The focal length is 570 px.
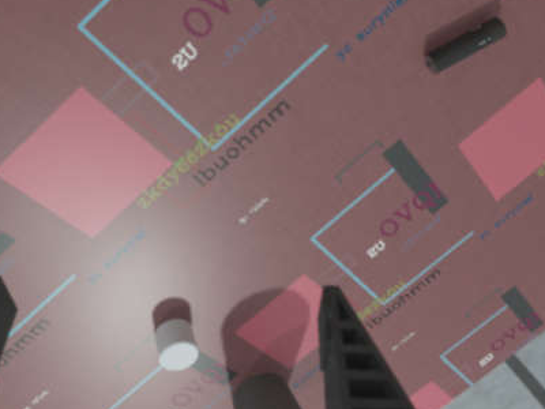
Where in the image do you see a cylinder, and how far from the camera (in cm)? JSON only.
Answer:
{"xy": [176, 344], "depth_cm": 40.0}

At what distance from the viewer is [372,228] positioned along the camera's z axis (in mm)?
433

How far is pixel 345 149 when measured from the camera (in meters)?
0.385

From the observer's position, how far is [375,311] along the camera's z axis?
0.486 meters

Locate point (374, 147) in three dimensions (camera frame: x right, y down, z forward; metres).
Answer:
(0.069, -0.039, 0.392)

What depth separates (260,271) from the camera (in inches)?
16.59

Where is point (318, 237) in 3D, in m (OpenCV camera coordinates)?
(0.033, 0.024, 0.421)

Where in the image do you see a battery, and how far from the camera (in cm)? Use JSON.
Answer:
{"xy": [465, 45], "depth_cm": 35.4}

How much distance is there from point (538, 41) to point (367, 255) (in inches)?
7.56

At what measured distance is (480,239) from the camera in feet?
1.566

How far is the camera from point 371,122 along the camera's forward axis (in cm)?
37.9

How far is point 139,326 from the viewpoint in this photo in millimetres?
413

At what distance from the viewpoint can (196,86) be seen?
0.327m
